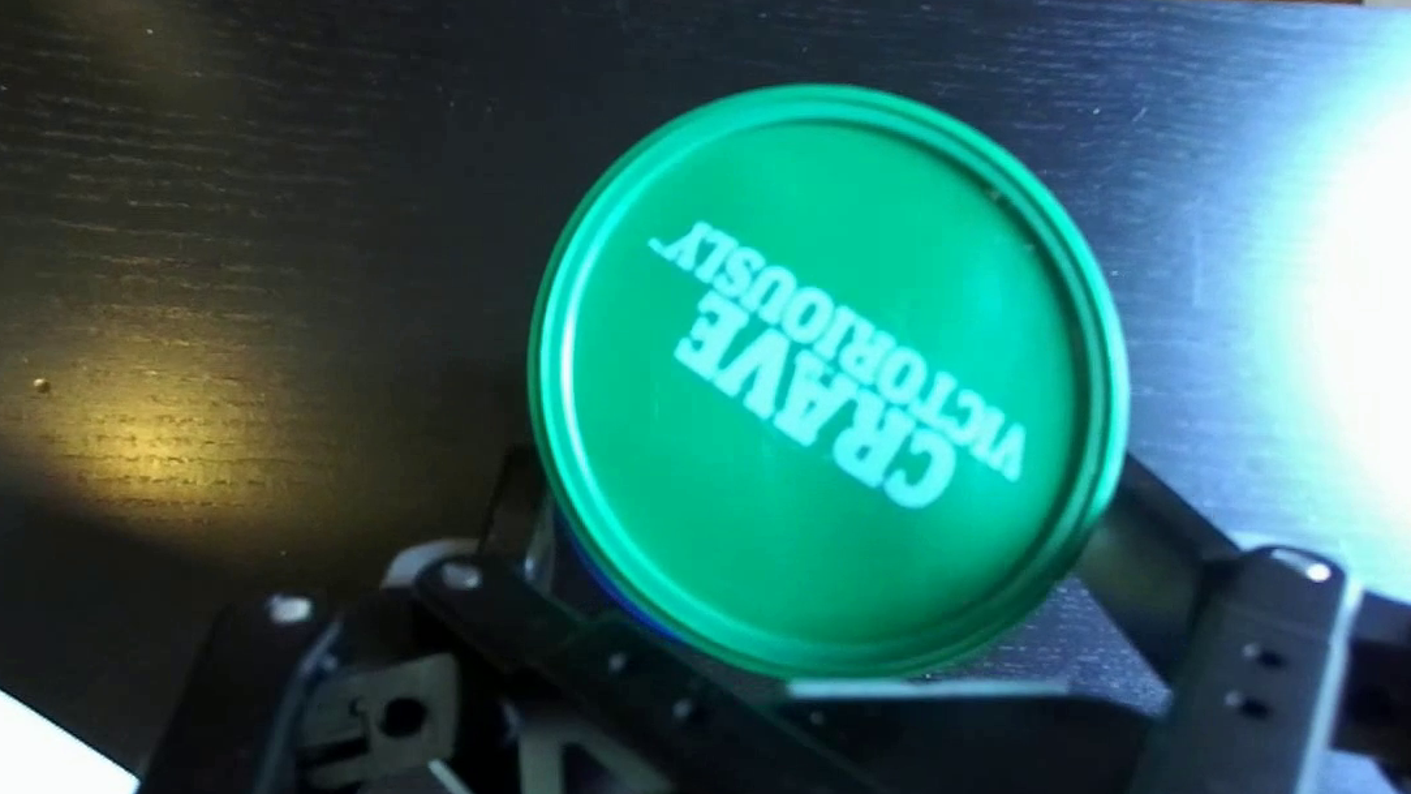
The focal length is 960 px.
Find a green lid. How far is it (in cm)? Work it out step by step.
Position in the image: (829, 359)
Edge pixels: (532, 381), (1126, 381)
Span in the image = 1126 - 532 = 594 px
Actual span ≈ 8.8 cm
Depth = focal length · actual span / span in the image = 960 · 8.8 / 594 = 14.2 cm
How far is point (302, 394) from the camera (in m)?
0.26
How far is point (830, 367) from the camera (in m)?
0.14
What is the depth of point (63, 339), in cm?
25.8
